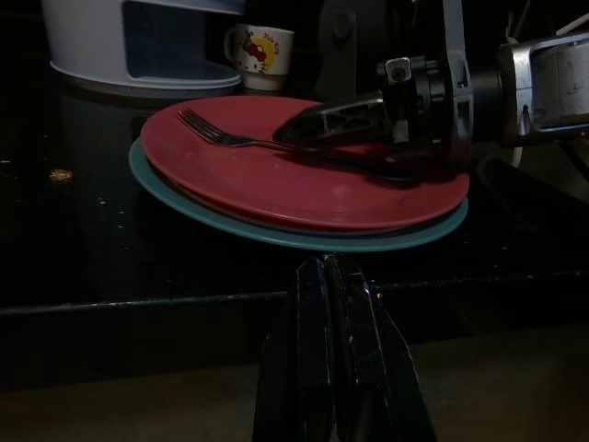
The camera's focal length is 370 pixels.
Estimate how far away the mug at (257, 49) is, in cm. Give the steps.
Real size ≈ 7.8 cm
Endpoints: (252, 87), (260, 27)
Apparent size = √((260 - 252)² + (87 - 27)²) = 61 px
Depth = focal length × real size / apparent size = 370 × 7.8 / 61 = 47.3 cm
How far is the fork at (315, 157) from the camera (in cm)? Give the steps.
Real size ≈ 16.6 cm
Endpoints: (180, 120), (401, 181)
Apparent size = √((401 - 180)² + (181 - 120)²) = 229 px
Depth = focal length × real size / apparent size = 370 × 16.6 / 229 = 26.8 cm
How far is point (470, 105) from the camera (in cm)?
19.8
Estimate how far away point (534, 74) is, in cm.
20.1
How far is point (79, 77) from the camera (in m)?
0.403
